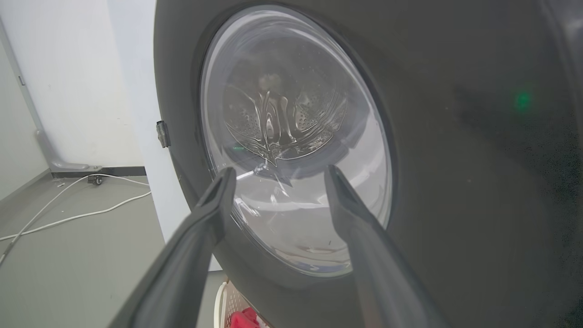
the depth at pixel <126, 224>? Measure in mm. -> Pixel <126, 224> sits about 791 millimeters away.
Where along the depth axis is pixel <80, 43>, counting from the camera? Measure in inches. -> Estimated at 30.7 inches.
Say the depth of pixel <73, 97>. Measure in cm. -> Roughly 86.2 centimeters from the viewpoint.
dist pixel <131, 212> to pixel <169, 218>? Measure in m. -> Roughly 0.474 meters in a straight line.
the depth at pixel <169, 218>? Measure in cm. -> Depth: 51.3 centimeters.
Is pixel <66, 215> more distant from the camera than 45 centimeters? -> yes
